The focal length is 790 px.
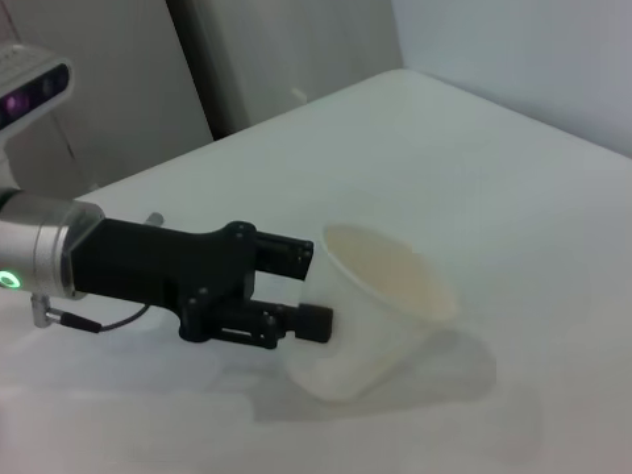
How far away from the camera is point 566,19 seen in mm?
646

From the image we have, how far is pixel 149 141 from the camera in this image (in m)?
1.69

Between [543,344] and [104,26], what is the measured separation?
4.166 ft

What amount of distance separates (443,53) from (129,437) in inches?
20.68

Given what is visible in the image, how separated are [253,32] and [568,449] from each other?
107.5 centimetres

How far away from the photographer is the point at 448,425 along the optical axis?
1.436ft

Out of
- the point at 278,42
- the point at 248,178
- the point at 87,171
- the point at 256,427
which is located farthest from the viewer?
the point at 87,171

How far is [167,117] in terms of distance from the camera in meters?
1.68

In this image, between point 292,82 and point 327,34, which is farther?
point 292,82

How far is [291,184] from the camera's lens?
0.70 m

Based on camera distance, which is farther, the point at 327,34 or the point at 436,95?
the point at 327,34

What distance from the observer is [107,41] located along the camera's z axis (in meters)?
1.54

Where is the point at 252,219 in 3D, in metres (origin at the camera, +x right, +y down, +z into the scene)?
(-0.054, -0.015, 0.670)

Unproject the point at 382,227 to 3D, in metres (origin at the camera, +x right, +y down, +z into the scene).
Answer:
(0.052, -0.008, 0.619)

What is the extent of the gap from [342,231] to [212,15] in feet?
3.69

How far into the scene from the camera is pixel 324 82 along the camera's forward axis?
3.874 ft

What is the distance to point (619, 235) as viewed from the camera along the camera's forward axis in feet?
1.80

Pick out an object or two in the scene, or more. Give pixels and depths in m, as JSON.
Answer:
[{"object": "cup", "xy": [370, 307], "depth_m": 0.429}]
